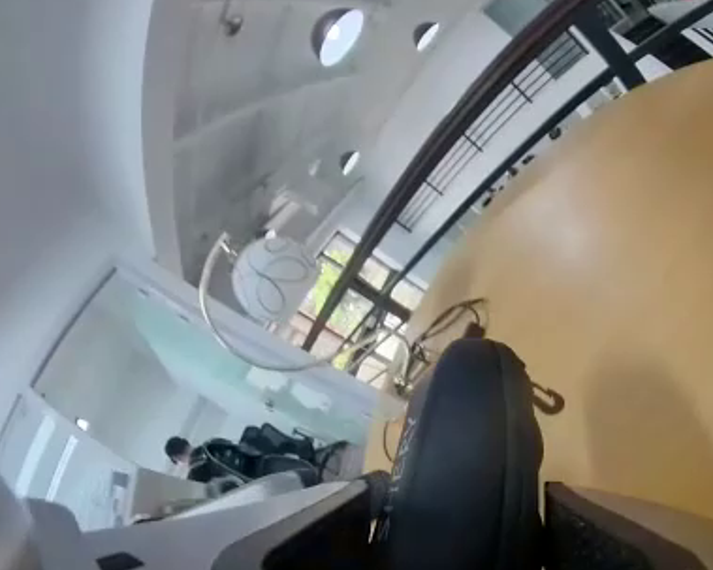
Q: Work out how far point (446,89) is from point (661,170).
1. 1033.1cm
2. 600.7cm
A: 2
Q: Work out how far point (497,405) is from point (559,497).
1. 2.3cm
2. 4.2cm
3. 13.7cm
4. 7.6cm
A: 2
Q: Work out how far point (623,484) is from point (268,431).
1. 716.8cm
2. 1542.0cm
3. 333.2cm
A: 3
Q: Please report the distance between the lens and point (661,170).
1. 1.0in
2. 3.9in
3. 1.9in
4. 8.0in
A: 4
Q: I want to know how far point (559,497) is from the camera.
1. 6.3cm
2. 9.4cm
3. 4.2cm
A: 1
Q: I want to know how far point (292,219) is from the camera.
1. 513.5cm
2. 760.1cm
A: 1
